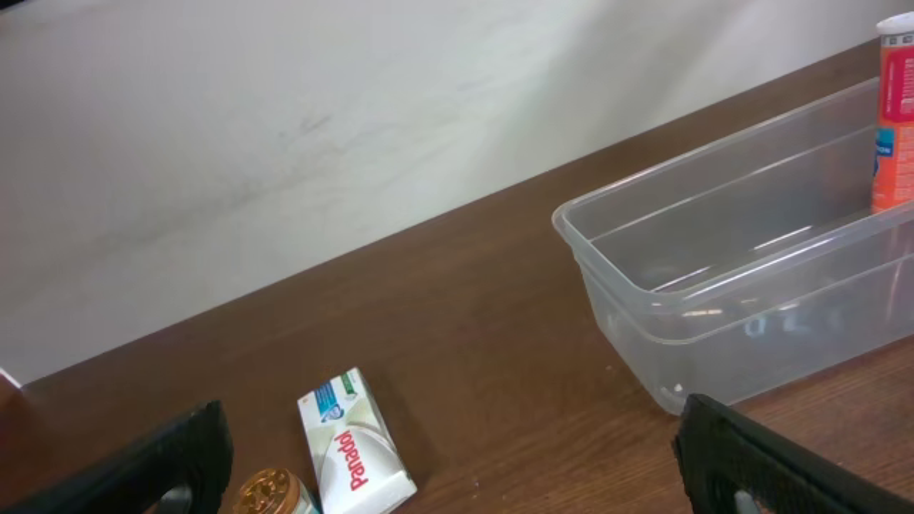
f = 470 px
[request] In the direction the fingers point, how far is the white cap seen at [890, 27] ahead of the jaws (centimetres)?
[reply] The white cap seen at [890, 27]: 25.9 cm.
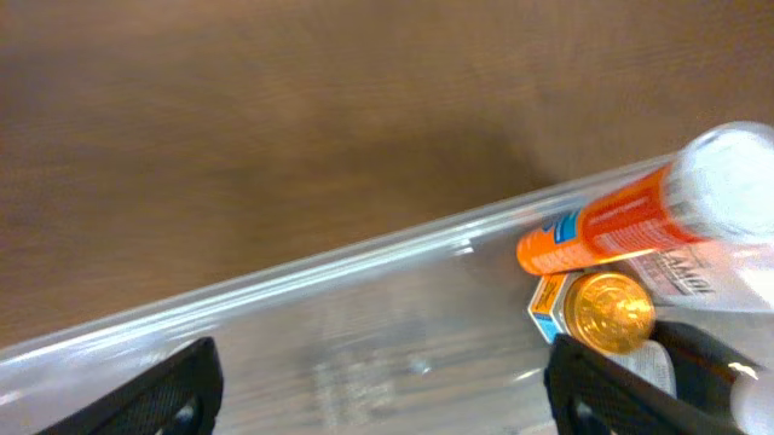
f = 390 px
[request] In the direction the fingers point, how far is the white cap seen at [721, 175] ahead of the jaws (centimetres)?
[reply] The white cap seen at [721, 175]: 4.3 cm.
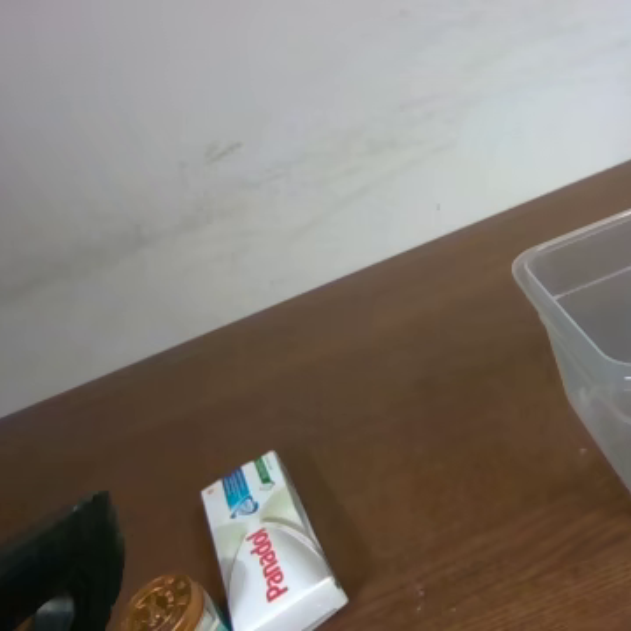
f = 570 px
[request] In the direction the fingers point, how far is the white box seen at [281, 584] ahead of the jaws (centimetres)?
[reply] The white box seen at [281, 584]: 11.7 cm.
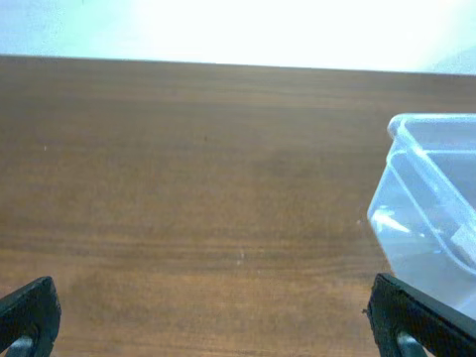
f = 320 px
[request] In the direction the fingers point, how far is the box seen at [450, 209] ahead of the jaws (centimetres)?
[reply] The box seen at [450, 209]: 8.8 cm.
